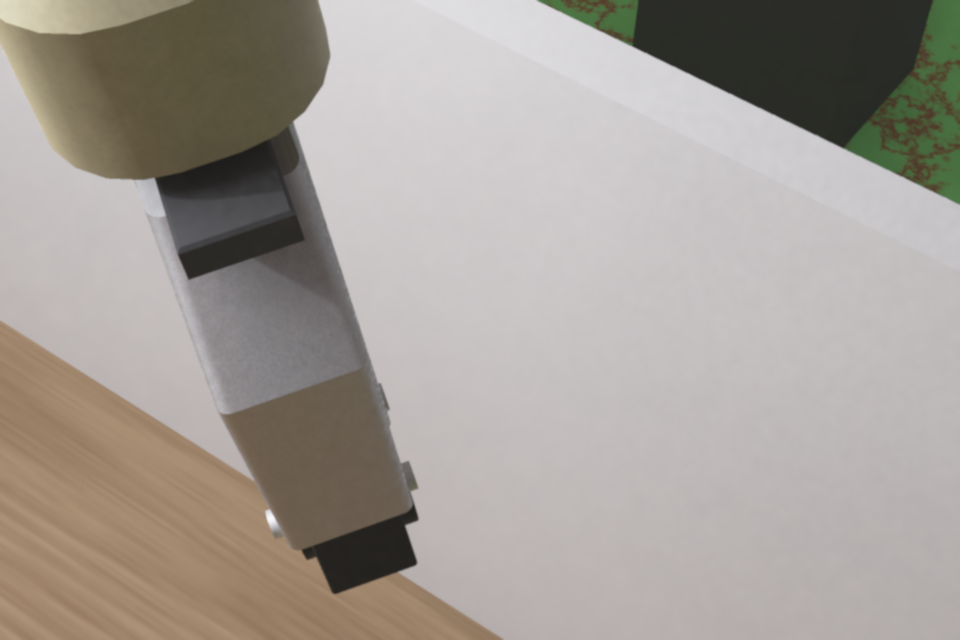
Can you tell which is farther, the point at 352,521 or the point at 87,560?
the point at 87,560

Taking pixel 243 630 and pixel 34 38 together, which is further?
pixel 243 630

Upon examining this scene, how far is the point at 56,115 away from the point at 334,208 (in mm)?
361

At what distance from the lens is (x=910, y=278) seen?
0.450 meters

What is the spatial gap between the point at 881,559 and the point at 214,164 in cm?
33.5

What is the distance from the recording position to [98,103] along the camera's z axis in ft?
0.683

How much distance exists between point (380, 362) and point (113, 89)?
1.331ft

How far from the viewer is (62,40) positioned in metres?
0.200

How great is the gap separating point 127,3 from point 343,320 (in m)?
0.052

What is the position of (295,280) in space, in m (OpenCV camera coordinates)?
(-0.022, -0.005, 0.233)

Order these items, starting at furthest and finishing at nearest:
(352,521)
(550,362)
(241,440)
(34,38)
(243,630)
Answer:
(243,630) > (550,362) > (352,521) > (241,440) > (34,38)

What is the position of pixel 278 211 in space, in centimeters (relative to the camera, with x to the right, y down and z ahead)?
(-2.3, -1.2, 22.0)

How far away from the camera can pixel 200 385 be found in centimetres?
69.1

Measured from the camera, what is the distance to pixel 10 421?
28.52 inches

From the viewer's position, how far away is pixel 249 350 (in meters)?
0.233

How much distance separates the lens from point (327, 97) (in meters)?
0.543

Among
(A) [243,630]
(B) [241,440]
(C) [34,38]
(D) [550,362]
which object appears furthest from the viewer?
(A) [243,630]

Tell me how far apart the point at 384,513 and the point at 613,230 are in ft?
0.751

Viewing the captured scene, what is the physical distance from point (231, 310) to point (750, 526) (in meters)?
0.336

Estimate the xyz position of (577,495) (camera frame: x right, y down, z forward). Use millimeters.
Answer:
(30, 54, 589)

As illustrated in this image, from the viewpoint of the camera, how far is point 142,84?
206 millimetres

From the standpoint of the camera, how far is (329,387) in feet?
0.779
